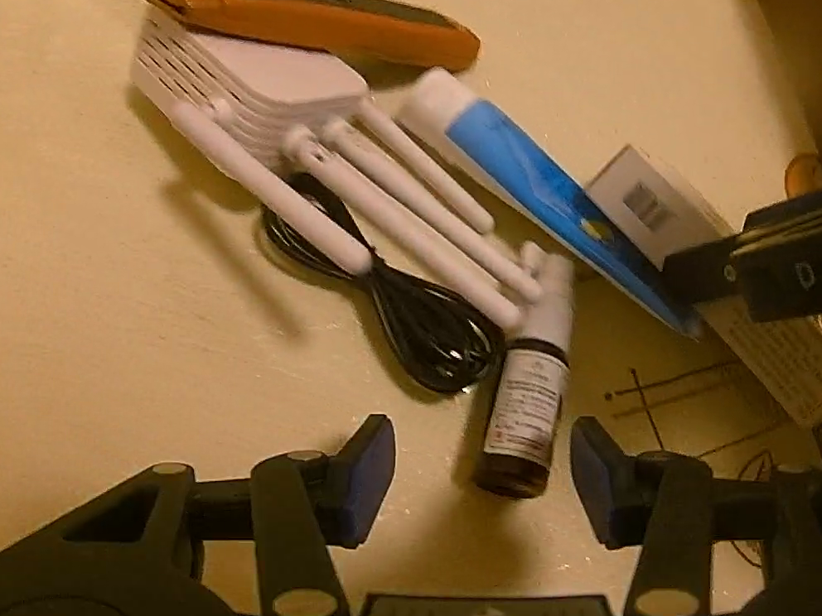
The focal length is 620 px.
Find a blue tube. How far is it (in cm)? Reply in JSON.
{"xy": [528, 184], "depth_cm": 22.2}
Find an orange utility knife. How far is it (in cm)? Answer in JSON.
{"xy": [312, 17], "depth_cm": 20.4}
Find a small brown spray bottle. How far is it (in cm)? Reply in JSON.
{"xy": [524, 399], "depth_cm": 18.5}
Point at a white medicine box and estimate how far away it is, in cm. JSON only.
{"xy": [658, 204], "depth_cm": 21.6}
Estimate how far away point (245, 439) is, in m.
0.18
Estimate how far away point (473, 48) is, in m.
0.26
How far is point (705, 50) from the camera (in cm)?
32.6
